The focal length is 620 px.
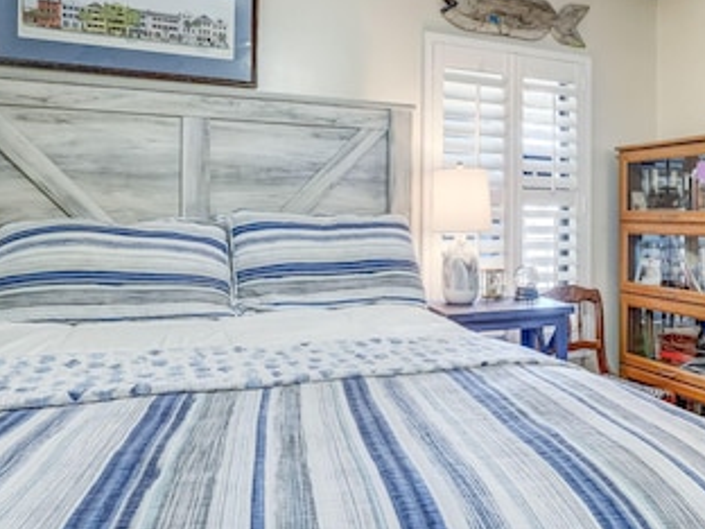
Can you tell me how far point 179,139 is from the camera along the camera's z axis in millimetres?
2683

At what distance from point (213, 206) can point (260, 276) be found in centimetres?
53

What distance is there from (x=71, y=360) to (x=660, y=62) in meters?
3.32

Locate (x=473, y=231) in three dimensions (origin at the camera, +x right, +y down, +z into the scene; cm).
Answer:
(56, -15, 276)

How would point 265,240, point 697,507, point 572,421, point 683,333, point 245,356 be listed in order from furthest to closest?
point 683,333, point 265,240, point 245,356, point 572,421, point 697,507

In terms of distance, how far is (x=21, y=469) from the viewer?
974 mm

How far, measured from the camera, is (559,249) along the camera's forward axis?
328 centimetres

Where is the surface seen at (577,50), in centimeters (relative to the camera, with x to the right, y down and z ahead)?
(126, -120, 323)

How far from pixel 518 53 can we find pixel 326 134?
116 cm

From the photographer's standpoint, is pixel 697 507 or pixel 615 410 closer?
pixel 697 507

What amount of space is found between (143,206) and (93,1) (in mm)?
834

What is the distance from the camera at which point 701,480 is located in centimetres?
79

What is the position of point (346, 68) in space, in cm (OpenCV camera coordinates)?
(-1, -92, 293)

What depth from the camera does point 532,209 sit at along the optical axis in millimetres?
3234

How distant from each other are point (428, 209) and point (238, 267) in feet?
3.45

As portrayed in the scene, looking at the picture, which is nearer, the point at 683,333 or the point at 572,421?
the point at 572,421

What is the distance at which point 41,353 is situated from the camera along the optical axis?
5.52 ft

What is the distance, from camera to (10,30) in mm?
2615

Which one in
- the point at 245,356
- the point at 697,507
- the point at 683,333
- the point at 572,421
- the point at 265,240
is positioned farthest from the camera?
the point at 683,333

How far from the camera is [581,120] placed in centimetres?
327

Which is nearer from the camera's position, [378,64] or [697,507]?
[697,507]

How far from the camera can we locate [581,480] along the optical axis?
81 cm

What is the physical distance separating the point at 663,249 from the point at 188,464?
9.10 ft
